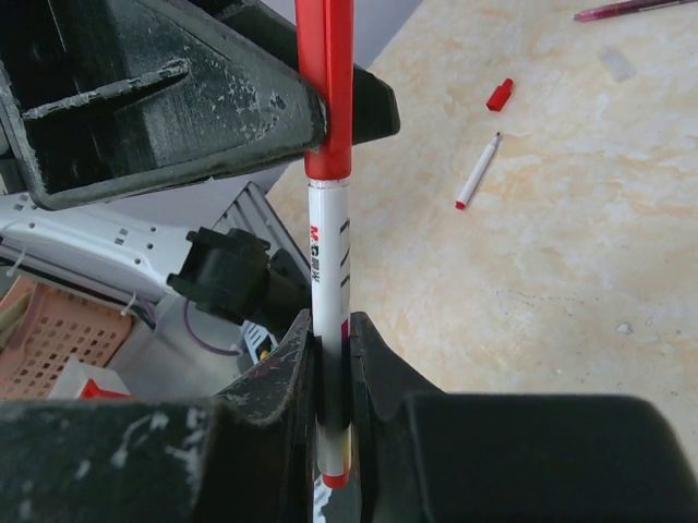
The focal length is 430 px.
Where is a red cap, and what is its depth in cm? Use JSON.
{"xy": [500, 95], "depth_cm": 43.6}
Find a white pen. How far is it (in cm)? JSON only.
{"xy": [488, 153], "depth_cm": 42.0}
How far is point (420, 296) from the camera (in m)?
0.410
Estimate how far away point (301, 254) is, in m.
0.560
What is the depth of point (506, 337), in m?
0.339
